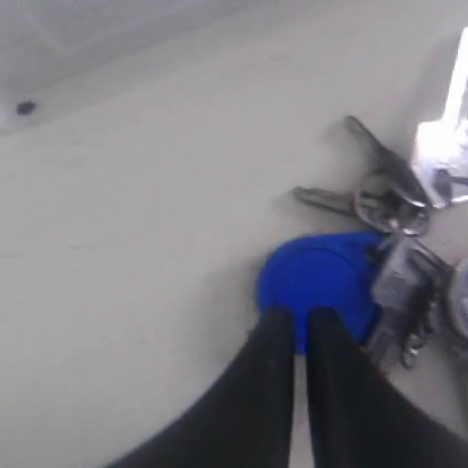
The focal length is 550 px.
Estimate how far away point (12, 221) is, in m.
0.149
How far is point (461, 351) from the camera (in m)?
0.152
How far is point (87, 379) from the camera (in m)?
0.146
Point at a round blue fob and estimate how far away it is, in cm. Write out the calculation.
Location: (314, 282)
Edges: (254, 293), (371, 293)
Size in the image = 371 − 254 = 117 px
Physical size ≈ 3.0 cm
Depth = focal length × physical size / size in the image = 550 × 3.0 / 117 = 14.1 cm
